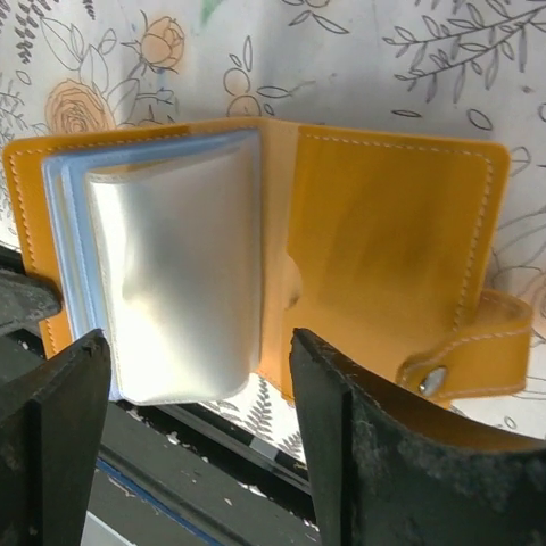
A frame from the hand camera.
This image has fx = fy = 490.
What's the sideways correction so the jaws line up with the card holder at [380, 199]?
Around 5.1 cm right.
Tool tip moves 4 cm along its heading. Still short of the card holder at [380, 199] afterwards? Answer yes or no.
no
